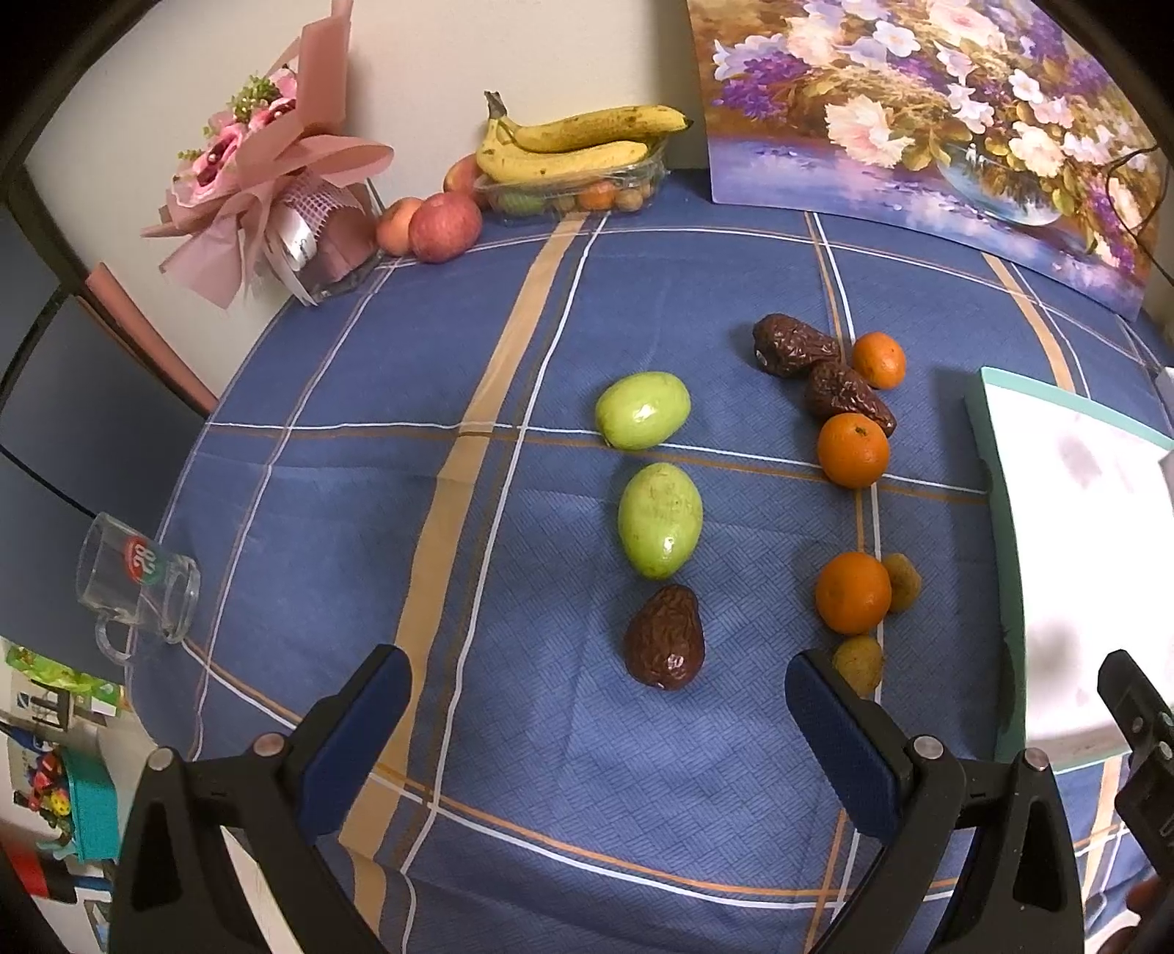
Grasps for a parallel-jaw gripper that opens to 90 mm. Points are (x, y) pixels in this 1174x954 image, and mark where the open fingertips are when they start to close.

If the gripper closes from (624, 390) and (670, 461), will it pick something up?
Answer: Yes

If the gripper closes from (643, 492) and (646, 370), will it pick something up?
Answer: No

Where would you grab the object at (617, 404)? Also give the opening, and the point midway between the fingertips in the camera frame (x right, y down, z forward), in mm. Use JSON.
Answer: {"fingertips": [[583, 435], [706, 406]], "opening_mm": 68, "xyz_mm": [27, -51, 234]}

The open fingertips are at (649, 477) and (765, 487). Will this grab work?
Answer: No

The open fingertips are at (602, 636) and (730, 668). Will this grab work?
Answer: Yes

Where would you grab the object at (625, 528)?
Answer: [[603, 581], [721, 579]]

